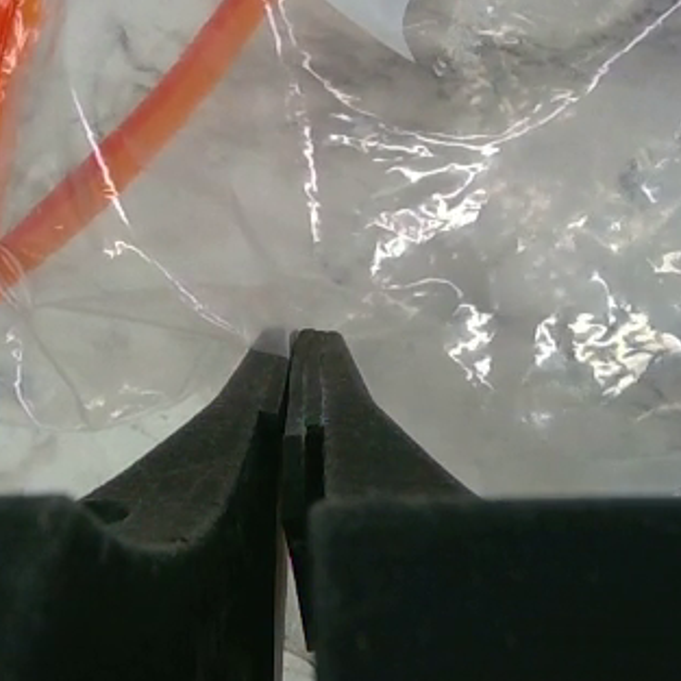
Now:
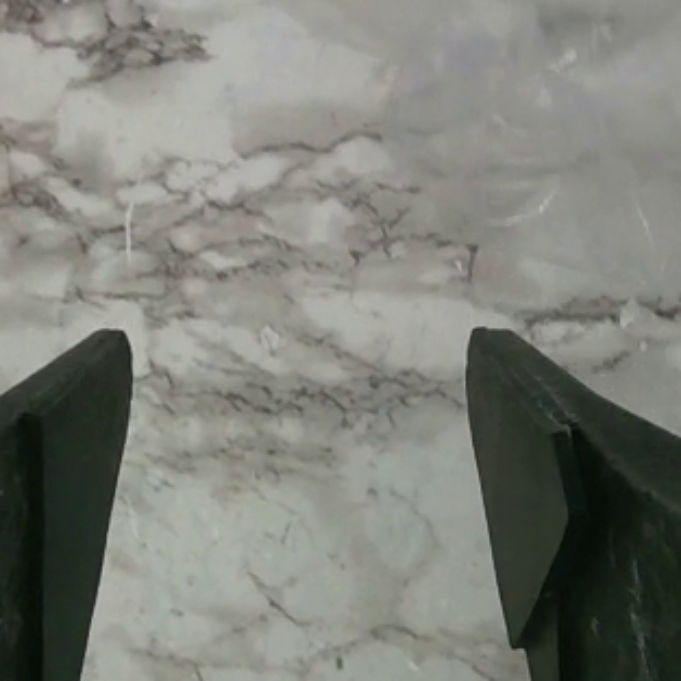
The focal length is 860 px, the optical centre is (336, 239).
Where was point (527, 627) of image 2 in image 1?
on the gripper
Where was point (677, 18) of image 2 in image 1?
out of view
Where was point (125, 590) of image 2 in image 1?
[170, 271]
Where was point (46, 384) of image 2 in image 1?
on the gripper
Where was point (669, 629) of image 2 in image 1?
on the gripper
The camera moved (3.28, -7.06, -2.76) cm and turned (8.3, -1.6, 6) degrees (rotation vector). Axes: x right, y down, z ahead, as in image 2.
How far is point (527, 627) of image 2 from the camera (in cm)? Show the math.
Same point in image 1: it moves with the camera, so can't triangulate
Estimated depth ≈ 11.0 cm
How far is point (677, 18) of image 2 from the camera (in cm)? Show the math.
Same point in image 1: out of view, so can't triangulate
Estimated depth ≈ 26.4 cm
